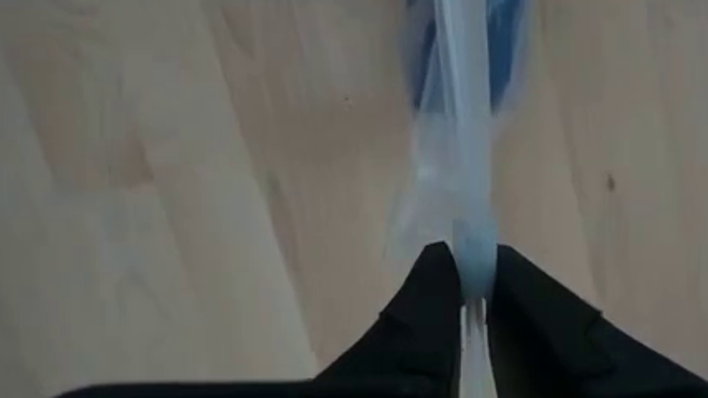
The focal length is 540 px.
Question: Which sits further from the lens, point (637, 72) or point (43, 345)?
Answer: point (43, 345)

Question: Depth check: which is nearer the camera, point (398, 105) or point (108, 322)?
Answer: point (398, 105)

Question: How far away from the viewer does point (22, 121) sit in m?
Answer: 0.247

